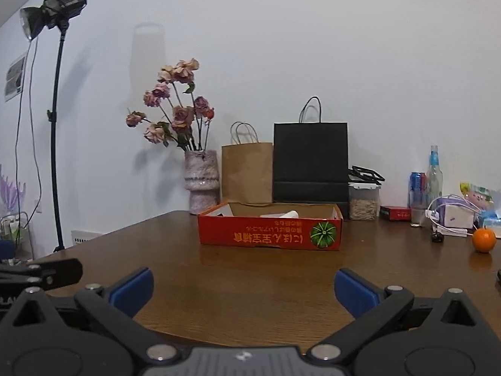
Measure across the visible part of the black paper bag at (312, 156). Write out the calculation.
True span ~ 24.7 cm
Endpoints: (273, 155), (347, 157)
Span in pixels = sqrt((347 - 273)**2 + (157 - 155)**2) = 74 px
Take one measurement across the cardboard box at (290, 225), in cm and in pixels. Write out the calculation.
True span ~ 32.1 cm
Endpoints: (198, 224), (341, 227)
Span in pixels = sqrt((341 - 198)**2 + (227 - 224)**2) = 143 px
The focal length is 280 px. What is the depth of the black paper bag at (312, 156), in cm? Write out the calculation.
Distance = focal length * true span / span in pixels = 280 * 24.7 / 74 = 93.5 cm
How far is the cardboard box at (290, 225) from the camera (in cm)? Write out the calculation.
Distance = focal length * true span / span in pixels = 280 * 32.1 / 143 = 62.9 cm
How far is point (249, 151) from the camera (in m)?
1.005
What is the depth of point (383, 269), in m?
0.459
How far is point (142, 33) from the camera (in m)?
1.121
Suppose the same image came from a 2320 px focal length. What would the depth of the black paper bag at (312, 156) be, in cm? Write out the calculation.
Distance = focal length * true span / span in pixels = 2320 * 24.7 / 74 = 774.4 cm
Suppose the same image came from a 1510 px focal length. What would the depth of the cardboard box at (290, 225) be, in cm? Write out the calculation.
Distance = focal length * true span / span in pixels = 1510 * 32.1 / 143 = 339.0 cm
